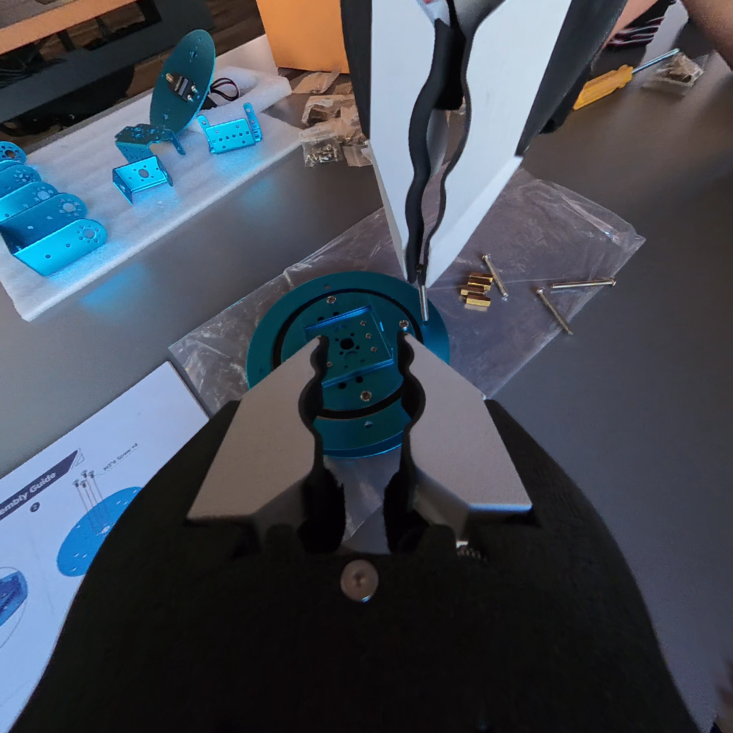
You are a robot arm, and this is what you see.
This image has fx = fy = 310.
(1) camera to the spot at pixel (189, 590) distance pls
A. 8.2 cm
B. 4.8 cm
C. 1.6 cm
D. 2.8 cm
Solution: B.
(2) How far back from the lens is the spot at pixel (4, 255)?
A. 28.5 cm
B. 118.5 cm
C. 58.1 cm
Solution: A.
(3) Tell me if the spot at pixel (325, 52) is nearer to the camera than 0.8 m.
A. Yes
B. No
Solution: A.
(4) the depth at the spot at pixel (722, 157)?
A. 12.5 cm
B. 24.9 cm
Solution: B.
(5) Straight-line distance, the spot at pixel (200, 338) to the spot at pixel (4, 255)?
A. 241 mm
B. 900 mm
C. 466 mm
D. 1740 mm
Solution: A.
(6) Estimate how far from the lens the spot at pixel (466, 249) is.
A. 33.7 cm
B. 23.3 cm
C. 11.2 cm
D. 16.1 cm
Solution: B.
